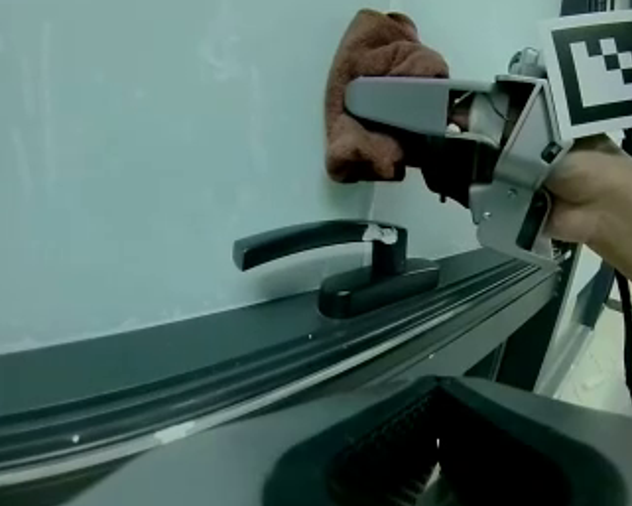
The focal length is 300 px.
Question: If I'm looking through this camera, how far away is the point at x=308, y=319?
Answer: 21.4 cm or so.

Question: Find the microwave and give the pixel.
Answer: This photo doesn't show any microwave.

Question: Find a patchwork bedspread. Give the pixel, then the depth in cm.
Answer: I'd need a view that shows the patchwork bedspread, and this one doesn't.

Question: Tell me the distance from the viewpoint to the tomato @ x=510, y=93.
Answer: I can't spot any tomato.

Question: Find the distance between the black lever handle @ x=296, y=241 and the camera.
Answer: Roughly 18.3 cm.

